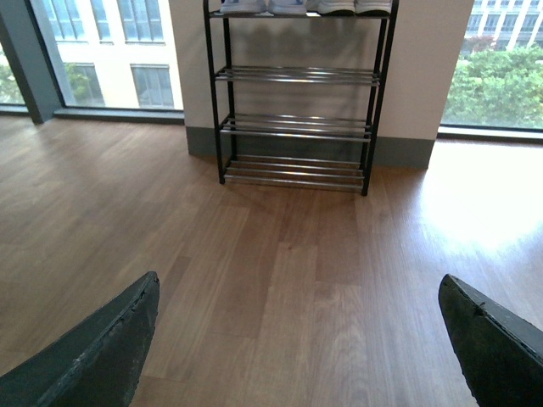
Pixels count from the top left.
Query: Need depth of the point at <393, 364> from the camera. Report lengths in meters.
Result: 0.610
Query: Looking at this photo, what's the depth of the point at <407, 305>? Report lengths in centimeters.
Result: 72.1
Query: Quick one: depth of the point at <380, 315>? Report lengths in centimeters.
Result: 70.0
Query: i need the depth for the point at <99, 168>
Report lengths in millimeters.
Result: 1250
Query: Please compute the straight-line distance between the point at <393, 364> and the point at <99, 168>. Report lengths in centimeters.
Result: 115.6
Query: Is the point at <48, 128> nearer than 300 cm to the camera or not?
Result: Yes
